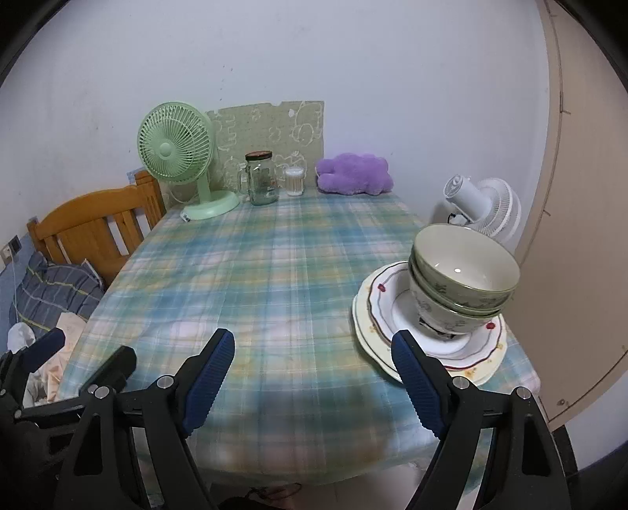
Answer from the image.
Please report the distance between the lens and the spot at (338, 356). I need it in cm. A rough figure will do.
27 centimetres
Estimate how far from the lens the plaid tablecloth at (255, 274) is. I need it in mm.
397 millimetres
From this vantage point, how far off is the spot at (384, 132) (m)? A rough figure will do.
0.66 metres
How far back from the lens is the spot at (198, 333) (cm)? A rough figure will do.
30 centimetres
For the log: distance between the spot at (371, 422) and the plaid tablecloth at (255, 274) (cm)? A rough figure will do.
29 centimetres
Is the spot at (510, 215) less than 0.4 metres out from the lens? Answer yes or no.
no
